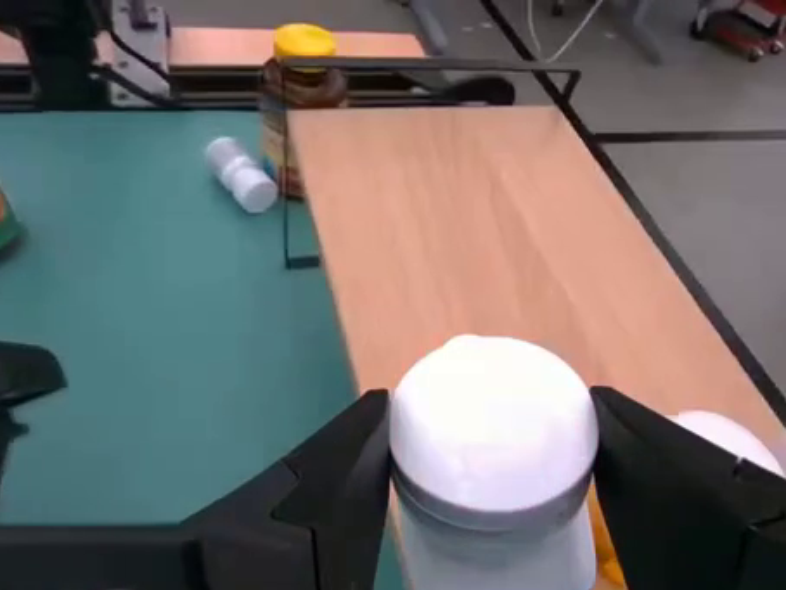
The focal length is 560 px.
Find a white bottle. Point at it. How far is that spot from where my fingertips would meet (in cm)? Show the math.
Where the fingertips would meet: pixel (485, 411), depth ≈ 10.9 cm
White bottle: pixel (492, 407), depth ≈ 9.5 cm
Forward = object depth - fingertip depth = 9.5 - 10.9 = -1.4 cm
Right of the fingertips ≈ 0.0 cm
Down from the fingertips ≈ -0.3 cm
Distance = √(forward² + right² + down²) = √((-1.4)² + 0.0² + (-0.3)²) = 1.4 cm
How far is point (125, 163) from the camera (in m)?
0.490
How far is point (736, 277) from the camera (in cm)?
189.6
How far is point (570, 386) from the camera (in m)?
0.100
